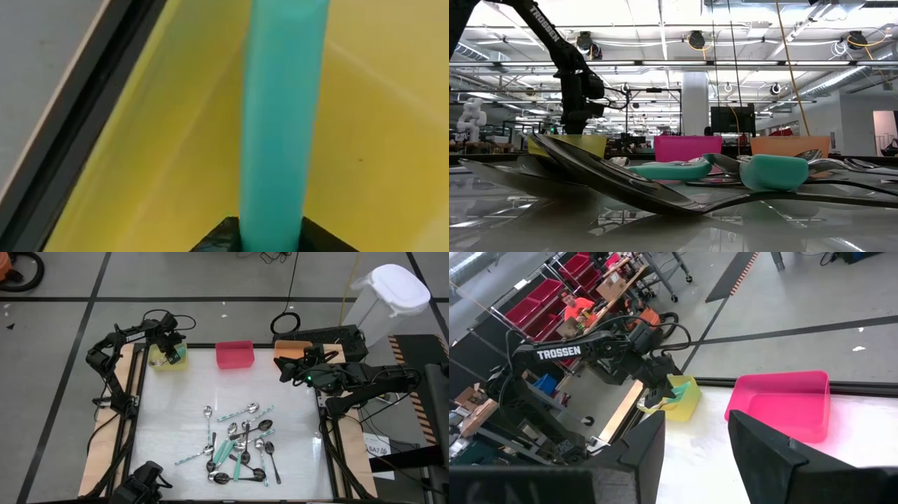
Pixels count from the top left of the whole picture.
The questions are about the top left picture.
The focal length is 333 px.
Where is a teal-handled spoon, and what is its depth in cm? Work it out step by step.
Pixel: (276, 111)
Edges: (241, 168), (306, 176)
Size in pixels = sqrt((306 - 241)^2 + (176 - 168)^2) = 65 px
Physical size ≈ 1.6 cm
Distance from the camera = focal length * physical size / size in pixels = 333 * 1.6 / 65 = 8.2 cm
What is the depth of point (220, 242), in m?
0.09
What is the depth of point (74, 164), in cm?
12.6
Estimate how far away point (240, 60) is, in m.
0.13
